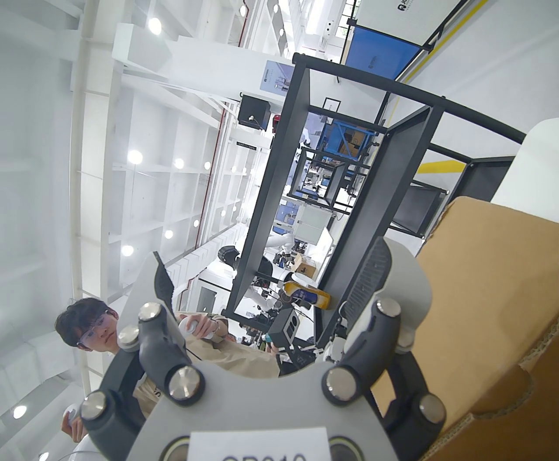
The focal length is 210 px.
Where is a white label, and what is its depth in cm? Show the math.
Pixel: (290, 444)
Opposite edges: (189, 444), (328, 444)
Span in pixels = 328 − 189 = 139 px
Real span ≈ 3.1 cm
Depth = focal length × real span ÷ span in pixels = 210 × 3.1 ÷ 139 = 4.7 cm
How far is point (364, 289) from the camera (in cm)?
9.1
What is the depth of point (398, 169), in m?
0.552
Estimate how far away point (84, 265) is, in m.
3.585
